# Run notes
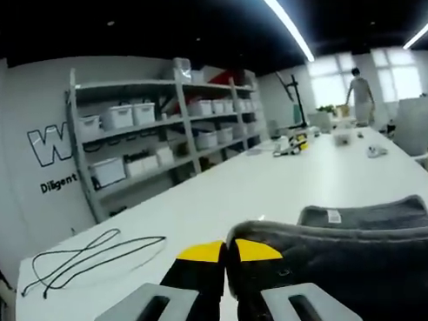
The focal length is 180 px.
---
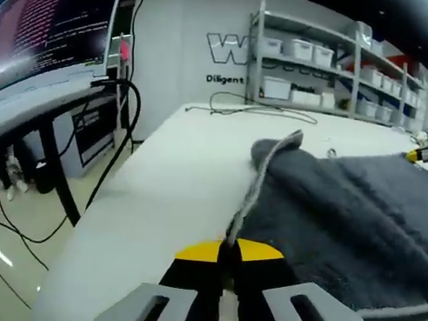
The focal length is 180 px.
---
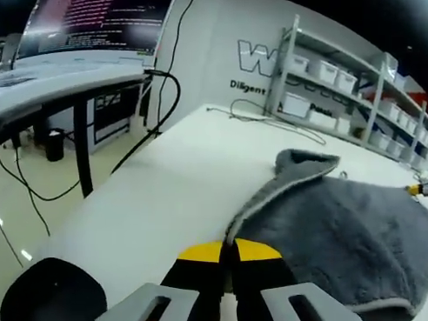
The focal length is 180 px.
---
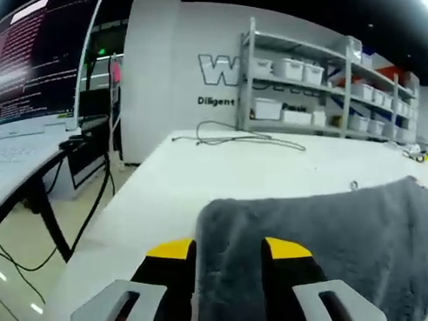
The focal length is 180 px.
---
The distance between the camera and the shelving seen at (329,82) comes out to two hundred nineteen centimetres.
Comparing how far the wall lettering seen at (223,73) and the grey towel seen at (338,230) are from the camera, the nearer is the grey towel.
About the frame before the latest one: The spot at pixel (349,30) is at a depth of one hundred ninety centimetres.
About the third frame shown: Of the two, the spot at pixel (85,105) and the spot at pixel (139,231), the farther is the spot at pixel (85,105).
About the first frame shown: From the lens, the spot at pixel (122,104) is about two hundred thirty-nine centimetres away.
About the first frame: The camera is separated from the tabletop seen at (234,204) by sixty centimetres.
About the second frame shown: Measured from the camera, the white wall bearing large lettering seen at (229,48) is two hundred thirty-two centimetres away.
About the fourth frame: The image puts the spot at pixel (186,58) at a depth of two hundred thirty-eight centimetres.
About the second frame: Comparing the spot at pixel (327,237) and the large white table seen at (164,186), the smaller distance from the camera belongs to the spot at pixel (327,237).
